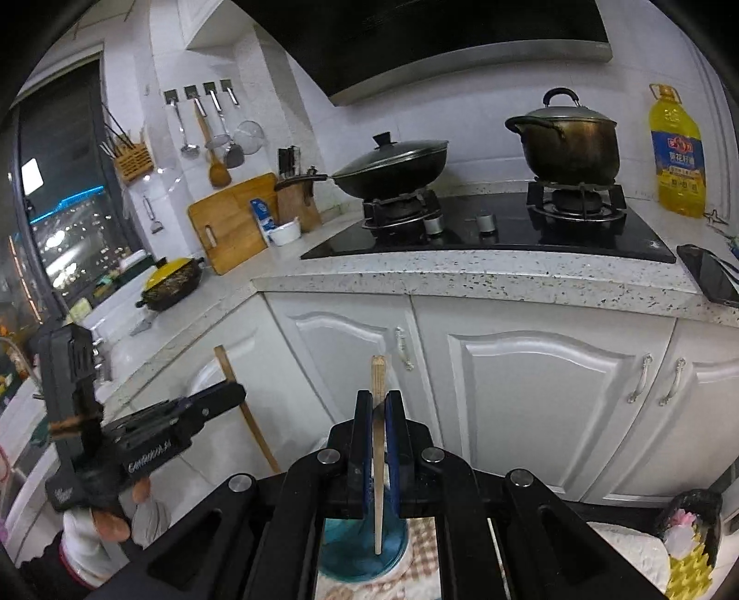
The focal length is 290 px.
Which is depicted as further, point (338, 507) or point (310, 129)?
point (310, 129)

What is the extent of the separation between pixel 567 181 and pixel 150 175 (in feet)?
4.497

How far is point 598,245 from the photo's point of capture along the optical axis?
0.314m

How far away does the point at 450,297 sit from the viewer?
1.410 ft

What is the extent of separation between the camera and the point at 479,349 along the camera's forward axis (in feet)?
1.508

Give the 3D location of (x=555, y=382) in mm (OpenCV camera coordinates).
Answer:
(309, 92, 402)

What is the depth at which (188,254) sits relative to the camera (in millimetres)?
991

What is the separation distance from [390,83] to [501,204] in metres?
0.518

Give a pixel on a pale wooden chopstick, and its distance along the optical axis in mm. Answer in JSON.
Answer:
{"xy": [379, 383], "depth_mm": 118}

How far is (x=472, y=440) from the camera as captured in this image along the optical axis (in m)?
0.630

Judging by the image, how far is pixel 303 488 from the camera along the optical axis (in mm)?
65

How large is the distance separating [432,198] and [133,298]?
1.114 m

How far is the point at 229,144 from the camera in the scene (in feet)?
2.609

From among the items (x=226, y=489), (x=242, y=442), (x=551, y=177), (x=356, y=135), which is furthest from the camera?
(x=356, y=135)

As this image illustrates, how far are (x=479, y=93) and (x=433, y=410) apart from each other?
2.961ft

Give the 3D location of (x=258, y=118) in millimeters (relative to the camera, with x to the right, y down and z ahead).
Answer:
(-454, -838, 846)

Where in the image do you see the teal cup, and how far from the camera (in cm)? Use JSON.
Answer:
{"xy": [365, 554], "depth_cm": 23.3}

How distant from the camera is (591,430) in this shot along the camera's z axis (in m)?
0.408

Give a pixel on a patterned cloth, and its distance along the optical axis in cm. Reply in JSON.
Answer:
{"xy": [420, 536], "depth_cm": 31.3}

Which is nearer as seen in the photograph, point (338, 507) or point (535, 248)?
point (338, 507)
